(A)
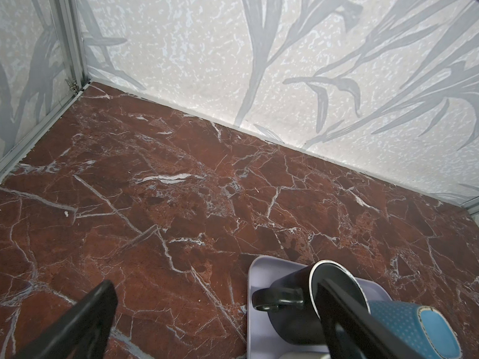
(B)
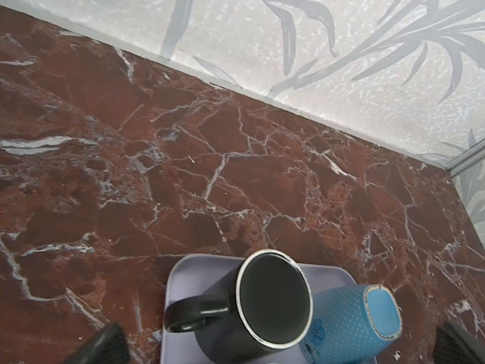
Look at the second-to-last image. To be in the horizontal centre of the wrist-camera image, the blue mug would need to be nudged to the left.
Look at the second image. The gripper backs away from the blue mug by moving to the left.
